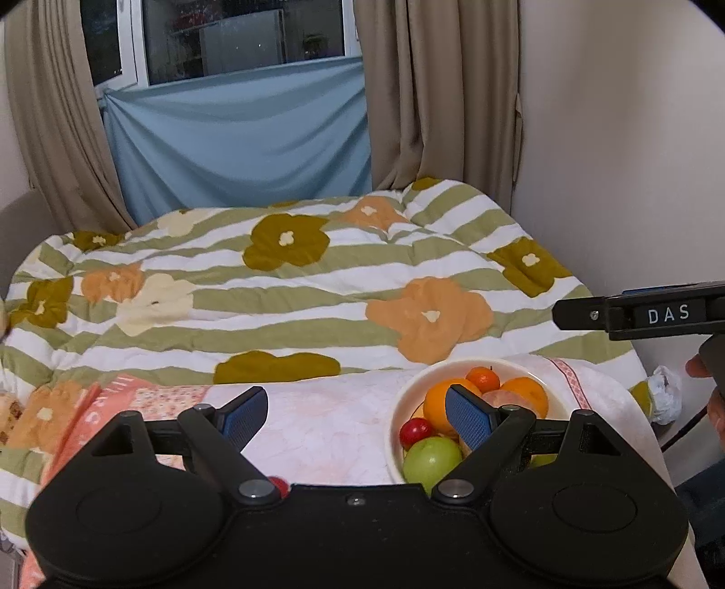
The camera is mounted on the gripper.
please estimate depth for point <183, 342>
Answer:
71.6 cm.
camera to point <519, 92> distance pls
Answer:
104.8 cm.
At what distance from the camera does point <531, 55> appear?
Answer:
87.7 cm.
between point <513, 333> and point <616, 409> which is further from camera
Answer:
Point <513, 333>.
between point <507, 112> and point <423, 475> which is further from camera
Answer:
Point <507, 112>.
